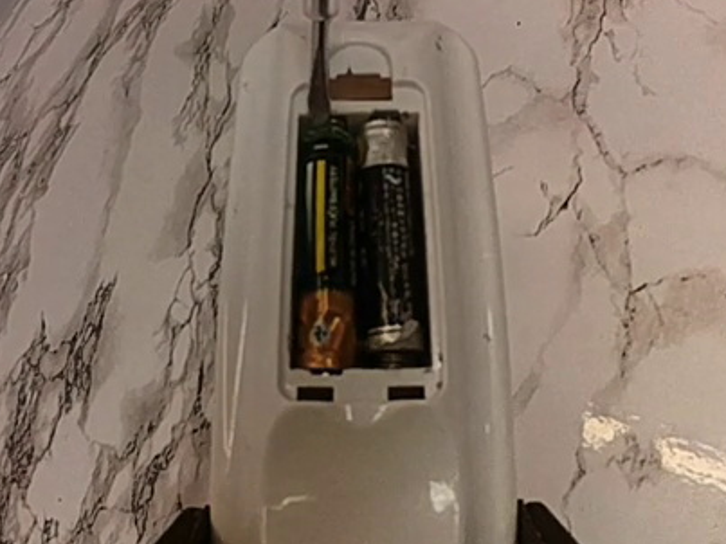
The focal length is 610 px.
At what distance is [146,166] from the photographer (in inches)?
11.50

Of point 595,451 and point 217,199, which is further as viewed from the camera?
point 217,199

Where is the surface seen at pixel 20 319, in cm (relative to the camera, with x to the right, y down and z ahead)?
(-19.0, 2.9, 30.2)

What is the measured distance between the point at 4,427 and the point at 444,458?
0.289 metres

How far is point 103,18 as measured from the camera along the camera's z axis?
36.7 centimetres

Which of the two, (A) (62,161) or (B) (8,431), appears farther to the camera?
(A) (62,161)

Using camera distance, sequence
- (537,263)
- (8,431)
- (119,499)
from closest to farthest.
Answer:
1. (537,263)
2. (119,499)
3. (8,431)

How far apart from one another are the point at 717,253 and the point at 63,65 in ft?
1.310

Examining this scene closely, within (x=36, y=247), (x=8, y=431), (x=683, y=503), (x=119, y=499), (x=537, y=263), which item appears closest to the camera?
(x=683, y=503)

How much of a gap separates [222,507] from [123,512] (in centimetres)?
18.1

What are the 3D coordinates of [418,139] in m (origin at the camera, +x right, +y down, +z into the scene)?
(0.010, -0.023, 0.104)

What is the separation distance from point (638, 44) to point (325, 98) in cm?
15.7

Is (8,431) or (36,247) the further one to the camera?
(36,247)

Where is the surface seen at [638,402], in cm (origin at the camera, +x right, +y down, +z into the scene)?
(8.2, 4.0, 16.8)

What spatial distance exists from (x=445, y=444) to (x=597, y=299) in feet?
0.381

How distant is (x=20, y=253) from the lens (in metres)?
0.320

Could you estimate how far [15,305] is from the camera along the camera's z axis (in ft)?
1.008

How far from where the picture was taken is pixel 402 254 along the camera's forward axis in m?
0.097

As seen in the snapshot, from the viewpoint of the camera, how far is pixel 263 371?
9.0 centimetres

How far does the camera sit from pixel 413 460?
3.35 inches

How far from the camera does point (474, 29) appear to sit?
234 millimetres

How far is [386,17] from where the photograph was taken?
0.843 feet
